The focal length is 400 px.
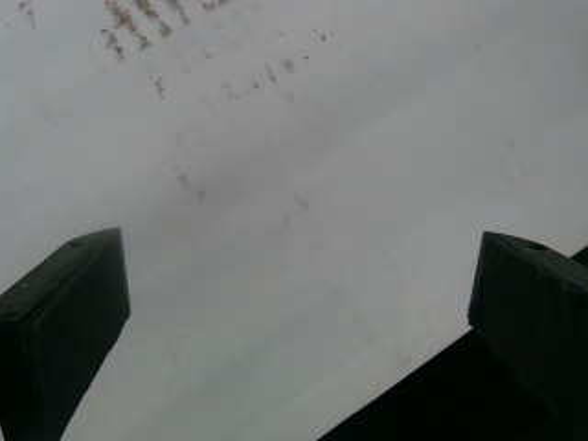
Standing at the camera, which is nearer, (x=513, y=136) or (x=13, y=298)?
(x=13, y=298)

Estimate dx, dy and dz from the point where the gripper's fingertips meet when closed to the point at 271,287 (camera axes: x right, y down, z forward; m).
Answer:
(-0.012, 0.028, 0.095)

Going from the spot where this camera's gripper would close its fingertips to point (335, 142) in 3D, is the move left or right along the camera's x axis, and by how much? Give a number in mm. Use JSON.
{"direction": "right", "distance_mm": 22}

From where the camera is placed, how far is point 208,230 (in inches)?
7.71

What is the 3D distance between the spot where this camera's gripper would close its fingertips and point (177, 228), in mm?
96

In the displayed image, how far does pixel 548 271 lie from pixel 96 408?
0.204 meters

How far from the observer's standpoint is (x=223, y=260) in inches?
7.87

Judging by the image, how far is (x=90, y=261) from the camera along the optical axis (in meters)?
0.078

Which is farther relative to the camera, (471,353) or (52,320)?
(471,353)

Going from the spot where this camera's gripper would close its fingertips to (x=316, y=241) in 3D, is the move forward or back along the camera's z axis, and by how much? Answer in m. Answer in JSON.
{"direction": "forward", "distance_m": 0.099}

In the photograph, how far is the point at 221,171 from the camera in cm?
19.4

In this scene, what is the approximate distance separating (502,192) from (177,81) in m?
0.190

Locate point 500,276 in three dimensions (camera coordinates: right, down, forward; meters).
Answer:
(0.044, 0.012, 0.090)

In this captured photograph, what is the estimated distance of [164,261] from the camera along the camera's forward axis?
0.629 feet

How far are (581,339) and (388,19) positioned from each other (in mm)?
185

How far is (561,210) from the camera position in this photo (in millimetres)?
255

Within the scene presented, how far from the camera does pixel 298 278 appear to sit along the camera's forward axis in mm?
213

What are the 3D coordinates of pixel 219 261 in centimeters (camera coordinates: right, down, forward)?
(-3.8, 2.1, 20.0)

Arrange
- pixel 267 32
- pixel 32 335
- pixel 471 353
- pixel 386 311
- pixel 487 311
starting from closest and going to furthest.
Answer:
pixel 32 335
pixel 487 311
pixel 267 32
pixel 386 311
pixel 471 353

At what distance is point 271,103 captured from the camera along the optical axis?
19.7 centimetres

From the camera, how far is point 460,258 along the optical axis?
24.0 centimetres

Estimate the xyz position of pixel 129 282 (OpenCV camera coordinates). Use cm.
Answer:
(-8.1, 3.0, 18.8)

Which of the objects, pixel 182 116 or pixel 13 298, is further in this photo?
pixel 182 116

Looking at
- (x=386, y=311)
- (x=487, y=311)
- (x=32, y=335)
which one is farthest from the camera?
(x=386, y=311)

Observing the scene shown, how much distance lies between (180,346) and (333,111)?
0.143 meters

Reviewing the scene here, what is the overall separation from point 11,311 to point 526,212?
0.262m

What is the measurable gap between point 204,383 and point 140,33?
0.574 feet
